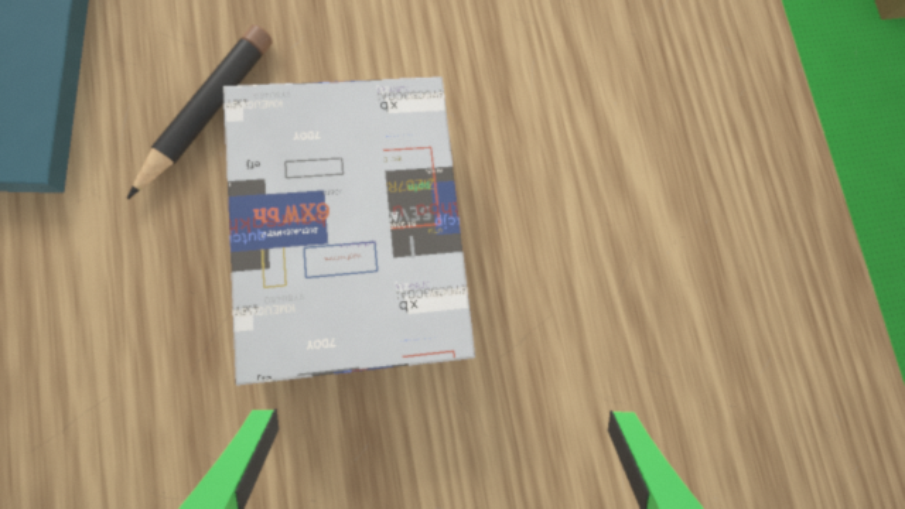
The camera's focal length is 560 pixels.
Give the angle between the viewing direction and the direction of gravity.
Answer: 13 deg
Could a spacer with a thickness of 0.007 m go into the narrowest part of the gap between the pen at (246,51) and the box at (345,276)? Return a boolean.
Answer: True
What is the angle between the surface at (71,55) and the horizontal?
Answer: 89 deg
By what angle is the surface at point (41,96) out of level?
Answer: 0 deg
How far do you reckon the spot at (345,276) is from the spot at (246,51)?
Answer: 0.112 m
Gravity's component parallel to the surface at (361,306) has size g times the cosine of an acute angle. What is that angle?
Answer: 90 deg
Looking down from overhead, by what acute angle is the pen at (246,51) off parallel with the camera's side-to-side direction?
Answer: 58 deg
